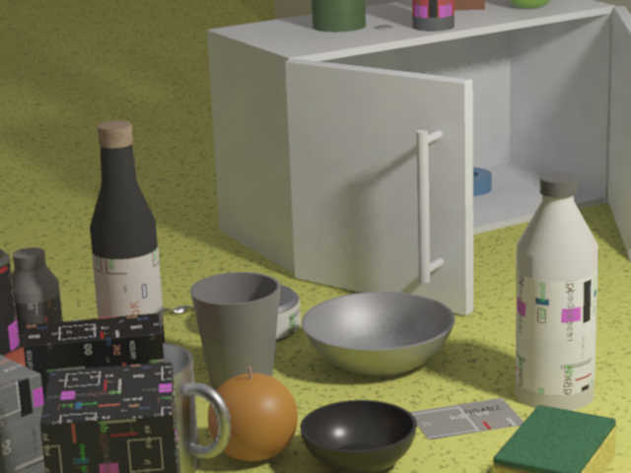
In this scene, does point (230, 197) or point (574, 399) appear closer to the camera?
point (574, 399)

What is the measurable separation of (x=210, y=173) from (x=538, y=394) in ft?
2.65

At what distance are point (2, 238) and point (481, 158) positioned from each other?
61.4 cm

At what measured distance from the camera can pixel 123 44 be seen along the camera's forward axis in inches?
110.28

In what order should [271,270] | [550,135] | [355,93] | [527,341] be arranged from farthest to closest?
[550,135]
[271,270]
[355,93]
[527,341]

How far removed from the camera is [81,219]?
5.970ft

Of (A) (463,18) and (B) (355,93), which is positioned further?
(A) (463,18)

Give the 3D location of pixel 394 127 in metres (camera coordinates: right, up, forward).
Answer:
(0.077, 0.106, 1.461)

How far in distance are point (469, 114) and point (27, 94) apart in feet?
3.98

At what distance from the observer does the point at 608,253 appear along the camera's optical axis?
163.4 cm

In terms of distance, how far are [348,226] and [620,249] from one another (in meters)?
0.32

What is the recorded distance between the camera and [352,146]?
1498 millimetres

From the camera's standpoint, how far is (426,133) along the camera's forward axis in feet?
4.60

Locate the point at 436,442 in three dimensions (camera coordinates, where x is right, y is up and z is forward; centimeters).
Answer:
(9.9, -16.9, 122.7)

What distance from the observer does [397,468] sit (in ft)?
3.90

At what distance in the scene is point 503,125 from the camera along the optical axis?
6.339 ft

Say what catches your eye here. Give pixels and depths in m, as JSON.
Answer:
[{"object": "bowl", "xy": [379, 331], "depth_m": 1.425}, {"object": "bottle", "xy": [123, 233], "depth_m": 1.328}]

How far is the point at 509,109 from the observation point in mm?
1930
